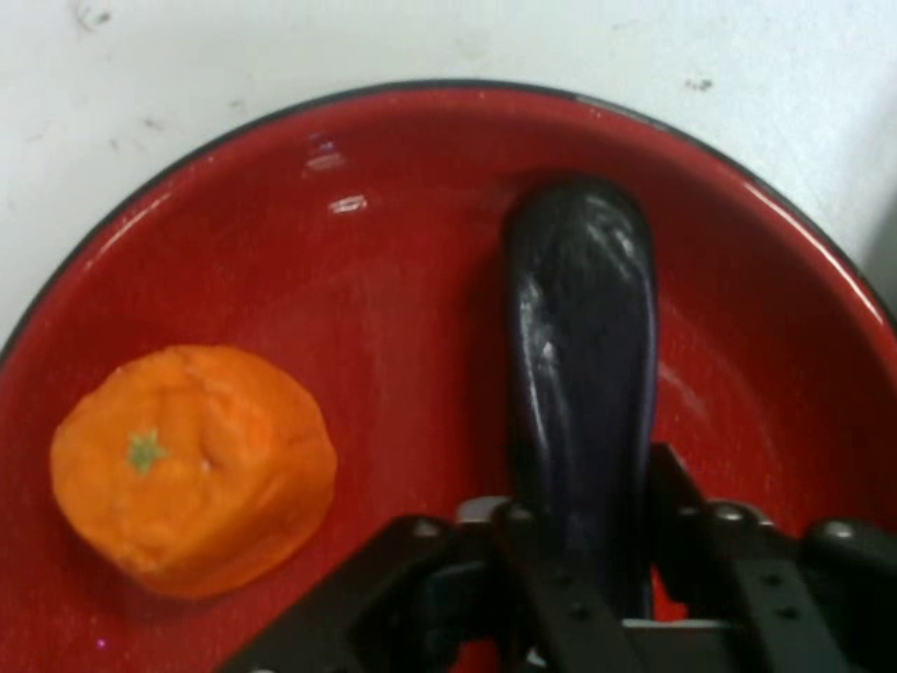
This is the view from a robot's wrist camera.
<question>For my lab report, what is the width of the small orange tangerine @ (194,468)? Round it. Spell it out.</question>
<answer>Six centimetres</answer>
